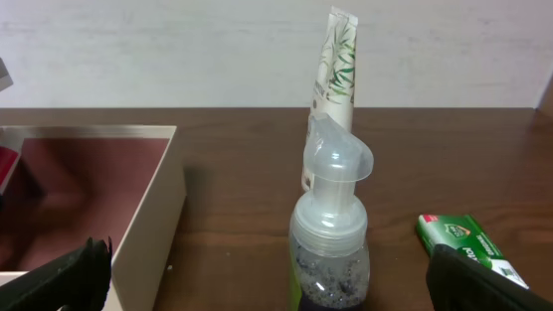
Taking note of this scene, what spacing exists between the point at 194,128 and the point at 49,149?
0.743 ft

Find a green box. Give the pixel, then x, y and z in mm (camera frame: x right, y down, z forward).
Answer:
(464, 241), at (170, 78, 295)

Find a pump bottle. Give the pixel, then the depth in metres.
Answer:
[331, 241], 0.163 metres

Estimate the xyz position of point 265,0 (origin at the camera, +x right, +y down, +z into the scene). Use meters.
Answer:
(-0.019, -0.251, 0.517)

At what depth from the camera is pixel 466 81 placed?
609mm

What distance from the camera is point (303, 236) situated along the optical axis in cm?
17.2

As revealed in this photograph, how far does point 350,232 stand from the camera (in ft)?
0.536

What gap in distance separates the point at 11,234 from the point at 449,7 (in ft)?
2.243

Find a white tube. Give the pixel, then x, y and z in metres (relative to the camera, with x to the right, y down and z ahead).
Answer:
[335, 73], at (0.049, -0.069, 0.271)

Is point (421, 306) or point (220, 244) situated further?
point (220, 244)

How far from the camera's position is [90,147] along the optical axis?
34.4cm

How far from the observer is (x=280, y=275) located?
0.295m

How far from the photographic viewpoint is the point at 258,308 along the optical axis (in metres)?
0.267

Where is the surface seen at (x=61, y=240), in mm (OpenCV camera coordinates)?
(-216, 86, 317)

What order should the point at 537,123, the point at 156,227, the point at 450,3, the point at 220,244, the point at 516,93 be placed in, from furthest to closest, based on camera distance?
1. the point at 516,93
2. the point at 537,123
3. the point at 450,3
4. the point at 220,244
5. the point at 156,227

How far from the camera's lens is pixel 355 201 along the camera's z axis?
6.80 inches

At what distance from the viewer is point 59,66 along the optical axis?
55.8cm

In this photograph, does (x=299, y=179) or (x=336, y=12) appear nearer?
(x=336, y=12)

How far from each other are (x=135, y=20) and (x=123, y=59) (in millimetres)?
73

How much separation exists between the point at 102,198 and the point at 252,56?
0.336 m
